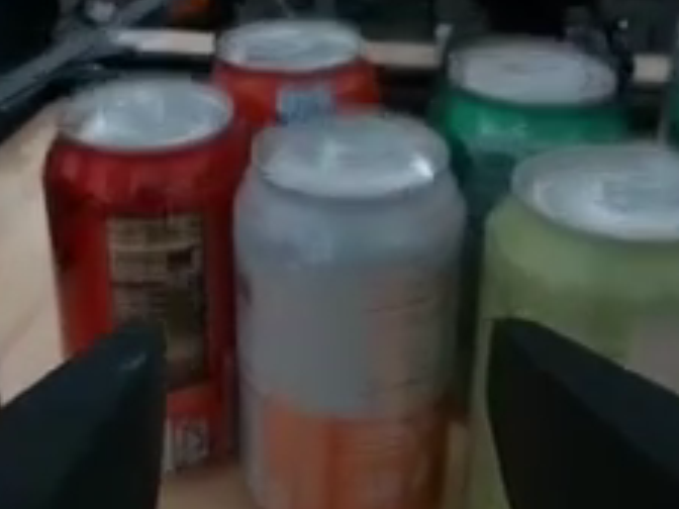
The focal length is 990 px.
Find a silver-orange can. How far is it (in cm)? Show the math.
Pixel: (347, 325)
Endpoints: (237, 324), (456, 324)
Apparent span = 456 − 237 = 219 px
True span ≈ 6.0 cm
Distance = focal length × true span ÷ apparent span = 990 × 6.0 ÷ 219 = 27.1 cm
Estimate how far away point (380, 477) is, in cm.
28.0
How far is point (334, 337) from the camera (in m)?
0.259
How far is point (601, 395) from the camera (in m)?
0.084
